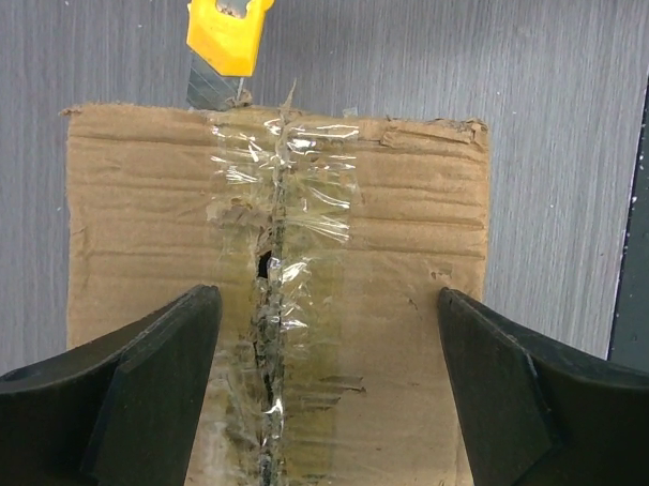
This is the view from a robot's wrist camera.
Align with the yellow utility knife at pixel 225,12: left or right?

Left.

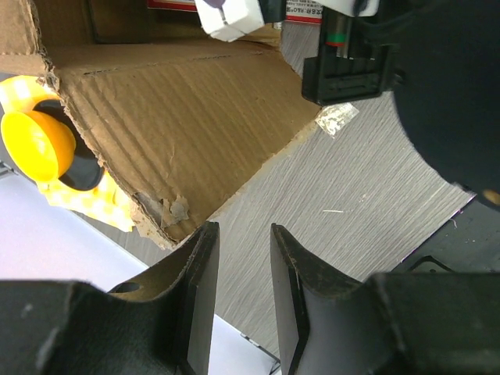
Align with the box at pixel 183,115: left or right?

Left.

